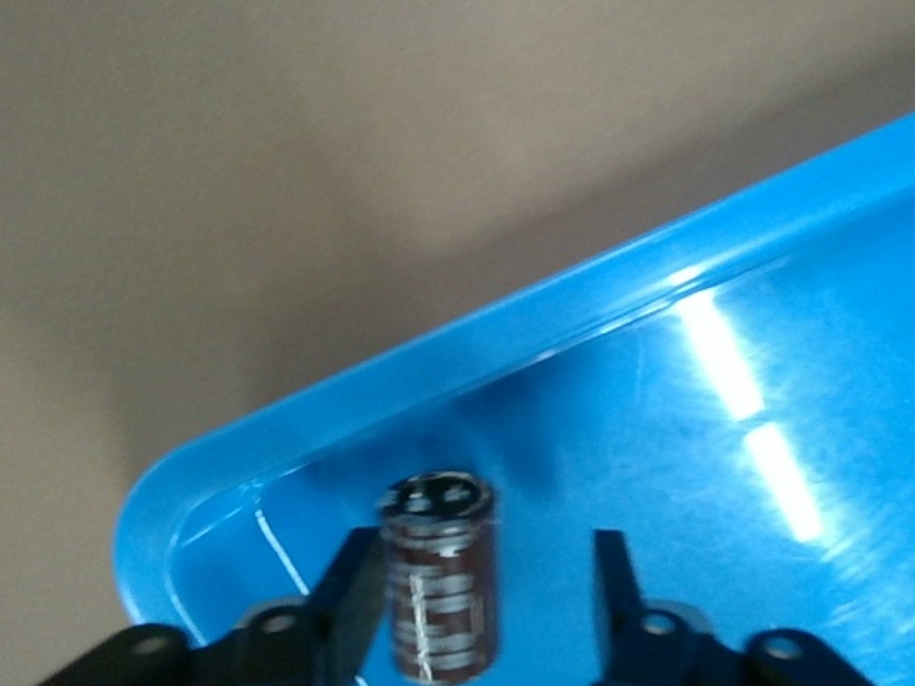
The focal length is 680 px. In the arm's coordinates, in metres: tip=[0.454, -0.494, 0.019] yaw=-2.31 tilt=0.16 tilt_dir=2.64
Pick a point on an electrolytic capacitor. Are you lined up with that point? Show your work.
Electrolytic capacitor: pixel (439, 594)
Spot straight below the gripper: (485, 589)
Gap right in the picture ≈ -0.009 m
Gap up in the picture ≈ 0.010 m
Picture right, in the arm's axes = (cos(yaw), sin(yaw)) = (cos(-2.31), sin(-2.31)) = (-0.674, -0.739)
Picture up, in the arm's axes = (-sin(yaw), cos(yaw)) = (0.739, -0.674)
Move = gap right × picture right + gap up × picture up = -0.009 × (-0.674, -0.739) + 0.010 × (0.739, -0.674) = (0.013, 0.000) m
Goal = tip + move = (0.454, -0.494) + (0.013, 0.000) = (0.467, -0.494) m
Length of the move = √(0.013² + 0.000²) = 0.013 m
Lined up (within 0.02 m)? 0.013 < 0.02, so yes
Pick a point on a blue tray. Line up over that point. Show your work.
Blue tray: pixel (697, 255)
Spot straight below the gripper: (485, 589)
Gap right in the picture ≈ 0.046 m
Gap up in the picture ≈ 0.081 m
Picture right, in the arm's axes = (cos(yaw), sin(yaw)) = (cos(-2.31), sin(-2.31)) = (-0.674, -0.739)
Picture up, in the arm's axes = (-sin(yaw), cos(yaw)) = (0.739, -0.674)
Move = gap right × picture right + gap up × picture up = 0.046 × (-0.674, -0.739) + 0.081 × (0.739, -0.674) = (0.029, -0.089) m
Goal = tip + move = (0.454, -0.494) + (0.029, -0.089) = (0.483, -0.583) m
Length of the move = √(0.029² + (-0.089)²) = 0.094 m
Lined up before the move (within 0.02 m)? 0.094 ≥ 0.02, so no
